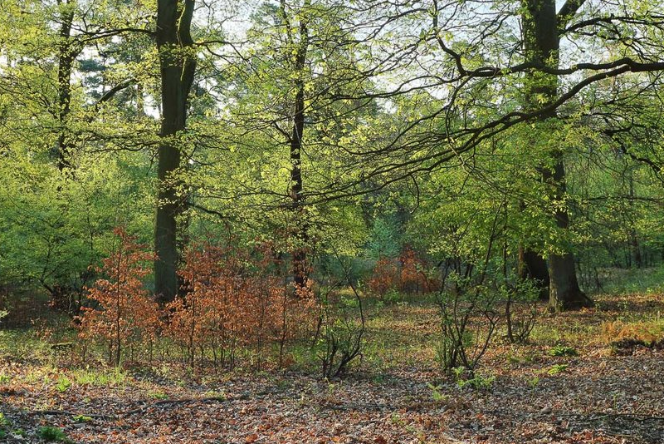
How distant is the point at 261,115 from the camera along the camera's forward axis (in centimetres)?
1715

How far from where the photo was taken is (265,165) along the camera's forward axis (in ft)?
64.9

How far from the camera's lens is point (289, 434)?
24.3 feet

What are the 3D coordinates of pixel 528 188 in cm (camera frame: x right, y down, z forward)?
(332, -58, 1280)

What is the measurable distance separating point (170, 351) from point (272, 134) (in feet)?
23.4

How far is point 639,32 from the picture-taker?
12.4m

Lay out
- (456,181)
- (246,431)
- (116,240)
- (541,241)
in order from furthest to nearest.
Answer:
(116,240) > (541,241) > (456,181) > (246,431)

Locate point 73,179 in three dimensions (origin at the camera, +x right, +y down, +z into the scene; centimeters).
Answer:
(-673, -111, 1888)

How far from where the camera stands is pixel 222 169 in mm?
17208

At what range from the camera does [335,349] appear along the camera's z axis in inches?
423

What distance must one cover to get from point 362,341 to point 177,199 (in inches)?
192

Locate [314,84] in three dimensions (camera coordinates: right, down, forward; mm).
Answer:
(-186, -1370, 7341)

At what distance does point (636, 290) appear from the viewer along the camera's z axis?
2341cm

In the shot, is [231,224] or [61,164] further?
[61,164]

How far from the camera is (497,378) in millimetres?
10349

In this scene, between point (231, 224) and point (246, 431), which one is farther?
point (231, 224)

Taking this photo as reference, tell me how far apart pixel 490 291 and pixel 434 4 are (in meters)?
6.36

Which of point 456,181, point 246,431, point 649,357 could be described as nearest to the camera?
point 246,431

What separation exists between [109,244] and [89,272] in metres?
1.73

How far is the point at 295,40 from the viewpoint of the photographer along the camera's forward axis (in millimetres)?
11266

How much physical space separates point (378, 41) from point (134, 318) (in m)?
7.56

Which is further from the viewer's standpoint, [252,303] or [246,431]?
[252,303]

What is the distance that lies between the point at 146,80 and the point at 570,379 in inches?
463
